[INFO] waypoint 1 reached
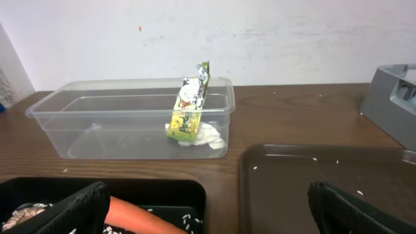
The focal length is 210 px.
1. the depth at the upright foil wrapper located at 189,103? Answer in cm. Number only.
38.1
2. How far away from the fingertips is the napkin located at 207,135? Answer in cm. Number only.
23.0
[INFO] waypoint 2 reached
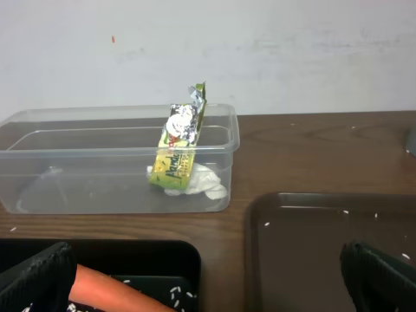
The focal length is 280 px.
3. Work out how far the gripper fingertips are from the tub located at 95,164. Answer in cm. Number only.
24.8
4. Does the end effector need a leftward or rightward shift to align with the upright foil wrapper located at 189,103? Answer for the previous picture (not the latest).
left
